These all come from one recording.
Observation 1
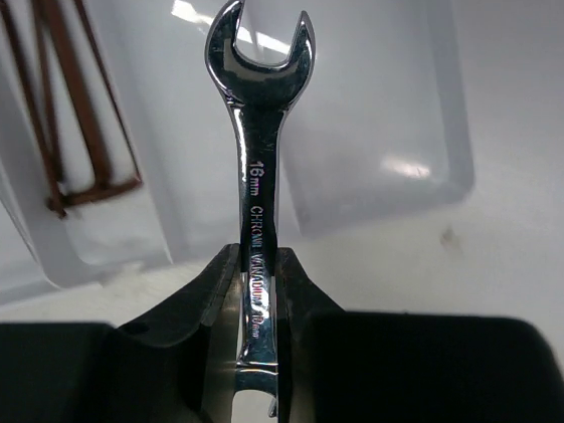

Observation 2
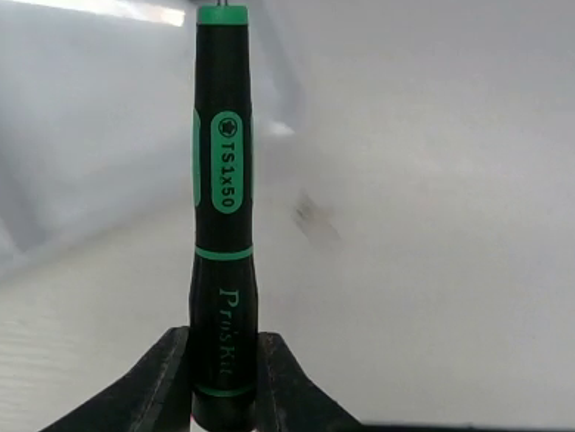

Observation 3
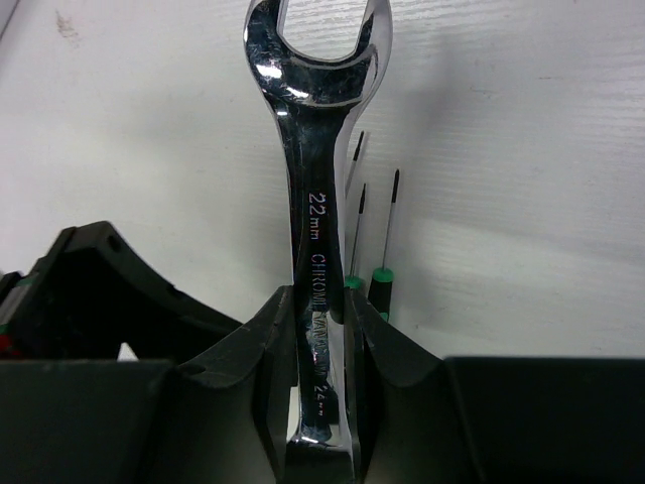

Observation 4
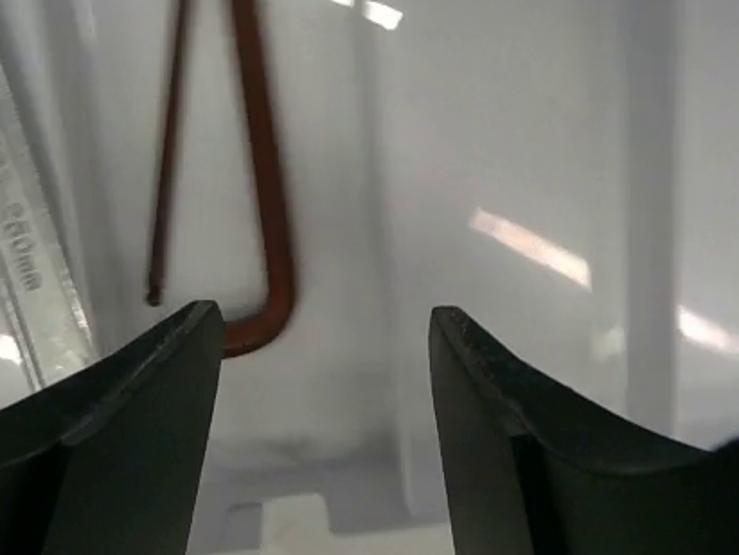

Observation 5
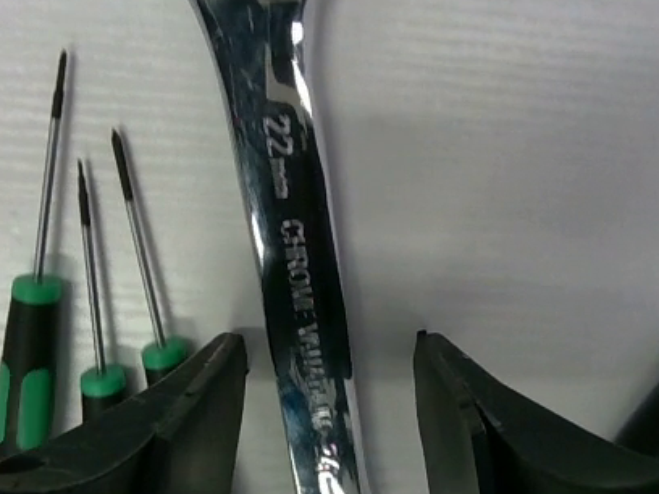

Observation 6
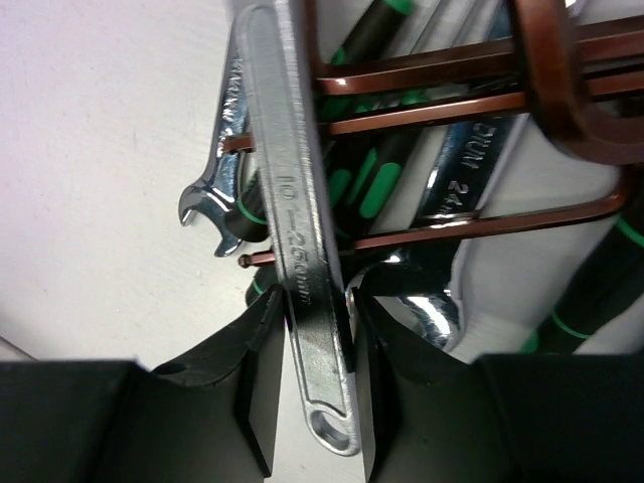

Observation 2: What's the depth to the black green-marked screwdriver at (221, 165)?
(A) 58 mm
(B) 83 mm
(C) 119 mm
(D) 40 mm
C

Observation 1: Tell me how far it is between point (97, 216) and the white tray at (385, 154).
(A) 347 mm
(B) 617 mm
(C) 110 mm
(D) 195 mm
D

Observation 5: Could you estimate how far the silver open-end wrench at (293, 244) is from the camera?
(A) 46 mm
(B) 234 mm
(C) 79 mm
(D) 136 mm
D

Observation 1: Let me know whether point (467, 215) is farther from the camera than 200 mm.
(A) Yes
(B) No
A

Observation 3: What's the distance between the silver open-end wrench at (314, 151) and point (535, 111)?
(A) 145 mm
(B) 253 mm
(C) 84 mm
C

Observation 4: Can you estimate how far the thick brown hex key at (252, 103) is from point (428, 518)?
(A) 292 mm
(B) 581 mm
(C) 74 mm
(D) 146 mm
D

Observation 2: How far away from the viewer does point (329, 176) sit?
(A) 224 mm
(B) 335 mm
A

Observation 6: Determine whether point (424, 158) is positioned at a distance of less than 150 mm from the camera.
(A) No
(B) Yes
B

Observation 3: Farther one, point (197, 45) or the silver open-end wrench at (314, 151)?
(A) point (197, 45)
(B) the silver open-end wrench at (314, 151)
A

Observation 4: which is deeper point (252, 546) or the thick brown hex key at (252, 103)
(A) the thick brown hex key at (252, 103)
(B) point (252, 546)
B

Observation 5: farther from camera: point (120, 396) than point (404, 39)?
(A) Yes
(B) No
A

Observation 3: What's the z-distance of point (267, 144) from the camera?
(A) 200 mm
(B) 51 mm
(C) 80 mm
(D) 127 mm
A

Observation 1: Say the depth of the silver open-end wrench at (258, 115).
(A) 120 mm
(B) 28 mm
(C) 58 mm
A

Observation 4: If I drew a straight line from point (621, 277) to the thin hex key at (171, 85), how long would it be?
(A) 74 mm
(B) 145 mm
B

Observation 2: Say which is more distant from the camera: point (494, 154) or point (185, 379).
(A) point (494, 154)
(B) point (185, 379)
A

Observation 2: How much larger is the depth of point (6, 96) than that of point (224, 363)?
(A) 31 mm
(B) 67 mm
B

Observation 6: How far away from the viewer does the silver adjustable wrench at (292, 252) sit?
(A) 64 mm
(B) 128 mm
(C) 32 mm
B

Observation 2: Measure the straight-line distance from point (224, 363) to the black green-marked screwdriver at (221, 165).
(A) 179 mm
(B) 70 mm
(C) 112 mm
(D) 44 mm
D

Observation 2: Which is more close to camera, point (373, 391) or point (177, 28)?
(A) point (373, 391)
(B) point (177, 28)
B

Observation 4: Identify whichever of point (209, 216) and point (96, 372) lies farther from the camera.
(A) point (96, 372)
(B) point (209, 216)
B

